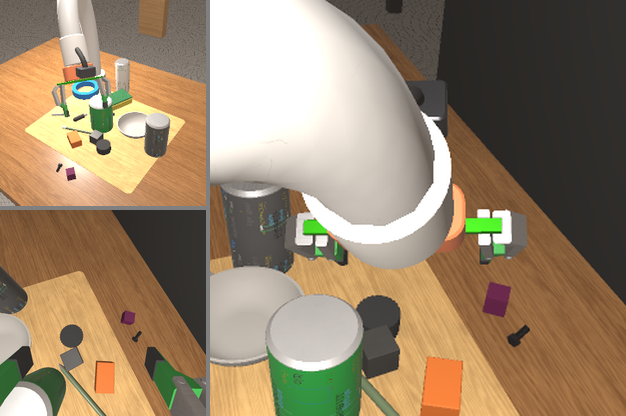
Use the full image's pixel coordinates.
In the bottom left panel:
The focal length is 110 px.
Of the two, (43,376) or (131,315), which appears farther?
(131,315)

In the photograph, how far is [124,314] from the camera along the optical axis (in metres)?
0.255

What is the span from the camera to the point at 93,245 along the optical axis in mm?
330

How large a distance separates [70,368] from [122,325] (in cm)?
14.4

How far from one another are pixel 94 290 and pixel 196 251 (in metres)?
0.342

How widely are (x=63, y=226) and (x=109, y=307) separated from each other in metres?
0.280

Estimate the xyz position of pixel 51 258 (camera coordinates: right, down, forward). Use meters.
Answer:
(-0.134, -0.141, 0.293)

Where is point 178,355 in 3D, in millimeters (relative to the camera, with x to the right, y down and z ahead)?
(176, 99, 272)

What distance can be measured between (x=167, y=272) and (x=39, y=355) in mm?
523

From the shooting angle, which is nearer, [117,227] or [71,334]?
[71,334]

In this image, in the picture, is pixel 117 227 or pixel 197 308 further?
pixel 197 308

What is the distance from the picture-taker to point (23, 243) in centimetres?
29.2

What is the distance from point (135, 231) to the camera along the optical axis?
1.763 ft

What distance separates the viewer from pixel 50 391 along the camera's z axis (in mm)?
131

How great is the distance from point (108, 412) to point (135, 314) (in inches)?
8.21

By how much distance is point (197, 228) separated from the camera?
336 mm

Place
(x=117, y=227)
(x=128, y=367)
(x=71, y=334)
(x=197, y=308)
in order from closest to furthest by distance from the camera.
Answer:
(x=71, y=334)
(x=128, y=367)
(x=117, y=227)
(x=197, y=308)

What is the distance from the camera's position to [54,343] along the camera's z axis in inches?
9.11

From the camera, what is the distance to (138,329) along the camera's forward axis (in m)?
0.275

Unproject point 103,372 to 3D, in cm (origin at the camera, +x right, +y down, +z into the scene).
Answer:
(0.1, 10.9, 20.9)

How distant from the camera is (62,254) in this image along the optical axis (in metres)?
0.303

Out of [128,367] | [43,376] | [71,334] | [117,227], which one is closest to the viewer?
[43,376]

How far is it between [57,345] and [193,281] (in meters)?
0.468
